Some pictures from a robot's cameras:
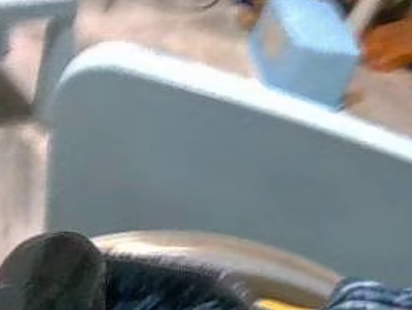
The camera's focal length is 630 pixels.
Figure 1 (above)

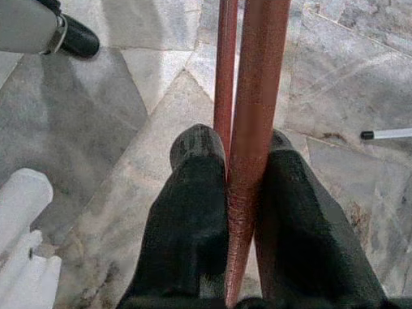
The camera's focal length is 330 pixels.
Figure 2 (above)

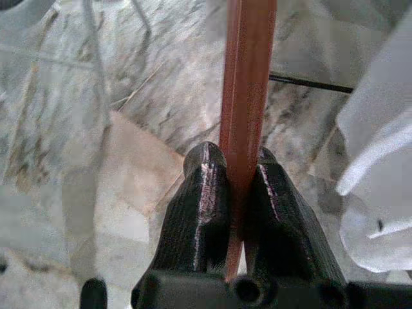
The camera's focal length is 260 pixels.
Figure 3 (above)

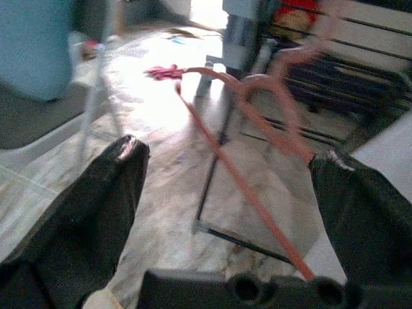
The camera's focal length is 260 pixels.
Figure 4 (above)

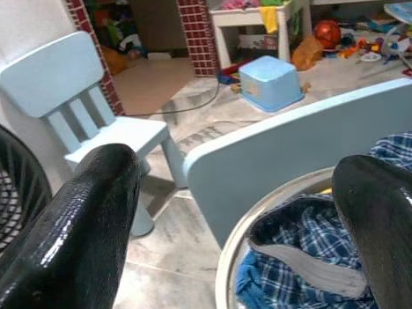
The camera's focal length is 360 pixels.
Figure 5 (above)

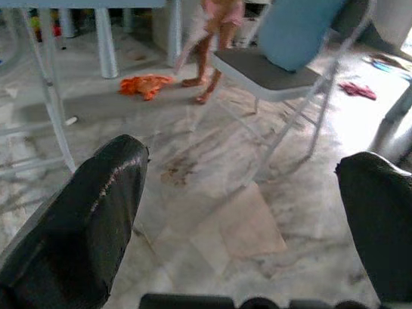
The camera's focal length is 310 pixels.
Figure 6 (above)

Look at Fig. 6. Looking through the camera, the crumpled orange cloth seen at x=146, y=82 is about 153 centimeters away.
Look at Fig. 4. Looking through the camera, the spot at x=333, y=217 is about 9 centimeters away.
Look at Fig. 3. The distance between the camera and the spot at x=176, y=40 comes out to 90 centimeters.
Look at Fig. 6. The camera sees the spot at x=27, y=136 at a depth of 121 centimeters.
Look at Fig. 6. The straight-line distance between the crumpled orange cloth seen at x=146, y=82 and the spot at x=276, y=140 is 77 centimeters.
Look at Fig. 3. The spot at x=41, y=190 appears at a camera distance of 75 centimeters.
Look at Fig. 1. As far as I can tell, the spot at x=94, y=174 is 38 centimeters from the camera.
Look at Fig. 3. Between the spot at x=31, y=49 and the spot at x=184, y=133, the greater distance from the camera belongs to the spot at x=31, y=49.
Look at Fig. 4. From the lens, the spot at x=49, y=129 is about 60 centimeters away.
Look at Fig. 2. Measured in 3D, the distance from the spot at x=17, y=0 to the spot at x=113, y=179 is 51 centimeters.
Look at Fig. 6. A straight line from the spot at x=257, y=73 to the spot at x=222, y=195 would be 44 centimeters long.
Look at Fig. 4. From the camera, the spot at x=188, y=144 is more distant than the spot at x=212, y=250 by 35 centimeters.
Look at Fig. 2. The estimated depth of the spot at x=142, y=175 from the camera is 78 centimeters.
